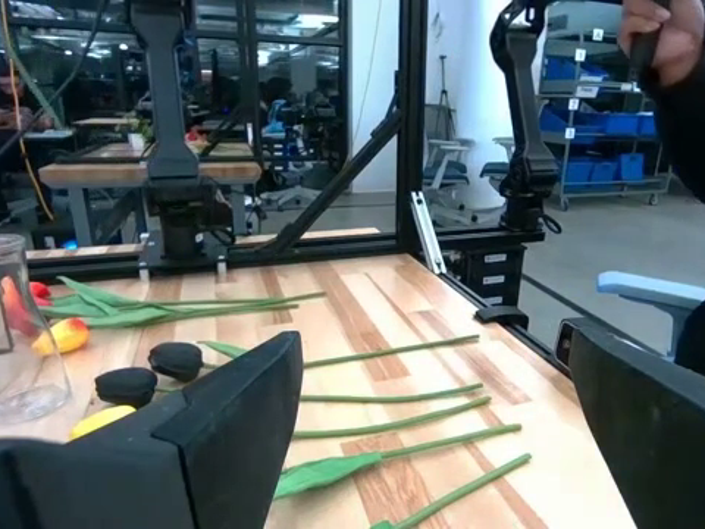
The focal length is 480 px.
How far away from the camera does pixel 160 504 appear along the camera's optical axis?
0.057 metres

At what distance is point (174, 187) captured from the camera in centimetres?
69.5

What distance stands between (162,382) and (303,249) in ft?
1.332

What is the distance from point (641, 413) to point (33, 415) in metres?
0.497

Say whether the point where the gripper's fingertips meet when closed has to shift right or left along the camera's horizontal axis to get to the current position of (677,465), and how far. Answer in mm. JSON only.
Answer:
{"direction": "right", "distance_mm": 29}

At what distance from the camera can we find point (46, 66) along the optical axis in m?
3.827

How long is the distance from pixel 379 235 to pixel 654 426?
83.7 centimetres

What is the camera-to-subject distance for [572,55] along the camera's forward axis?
4.481m

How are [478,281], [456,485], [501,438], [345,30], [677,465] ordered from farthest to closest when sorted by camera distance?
[345,30] → [478,281] → [501,438] → [456,485] → [677,465]

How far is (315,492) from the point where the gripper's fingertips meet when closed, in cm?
27.9

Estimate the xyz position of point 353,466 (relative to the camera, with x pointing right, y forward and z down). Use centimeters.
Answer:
(0.1, 35.5, 15.1)

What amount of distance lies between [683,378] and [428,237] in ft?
2.434

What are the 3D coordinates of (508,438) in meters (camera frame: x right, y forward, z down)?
(0.132, 0.386, 0.146)

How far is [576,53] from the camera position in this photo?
4.451 meters

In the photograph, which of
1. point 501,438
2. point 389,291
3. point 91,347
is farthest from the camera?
point 389,291

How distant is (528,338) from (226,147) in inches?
79.11

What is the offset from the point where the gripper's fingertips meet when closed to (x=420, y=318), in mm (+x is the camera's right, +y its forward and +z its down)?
(70, 509, 50)

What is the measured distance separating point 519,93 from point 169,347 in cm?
69.3

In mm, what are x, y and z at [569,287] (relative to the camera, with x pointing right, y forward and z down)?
(1330, 2793, 139)

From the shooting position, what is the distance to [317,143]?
4077 mm

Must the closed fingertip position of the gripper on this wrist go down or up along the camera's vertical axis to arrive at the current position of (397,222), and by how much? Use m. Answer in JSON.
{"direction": "up", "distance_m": 0.097}

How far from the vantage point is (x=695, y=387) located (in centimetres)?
6.9

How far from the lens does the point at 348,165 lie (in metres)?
0.810

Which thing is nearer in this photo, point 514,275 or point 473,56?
point 514,275

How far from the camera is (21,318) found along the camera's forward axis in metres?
0.410

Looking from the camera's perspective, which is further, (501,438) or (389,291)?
(389,291)

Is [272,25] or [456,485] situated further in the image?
[272,25]
